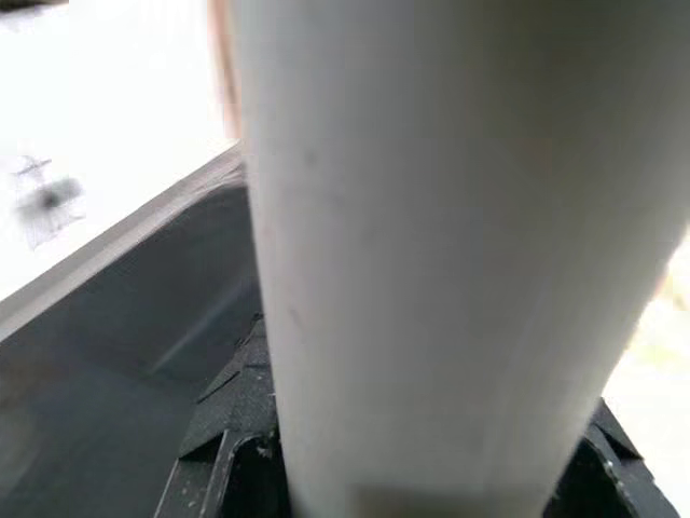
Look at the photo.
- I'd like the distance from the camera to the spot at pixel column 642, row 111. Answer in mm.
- 39 mm
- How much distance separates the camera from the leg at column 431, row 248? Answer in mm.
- 45 mm
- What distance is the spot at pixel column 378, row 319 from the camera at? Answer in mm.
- 50 mm
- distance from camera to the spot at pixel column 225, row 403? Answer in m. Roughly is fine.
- 0.07 m
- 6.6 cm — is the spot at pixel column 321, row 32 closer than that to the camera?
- yes
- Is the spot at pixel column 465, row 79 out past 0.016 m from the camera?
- yes
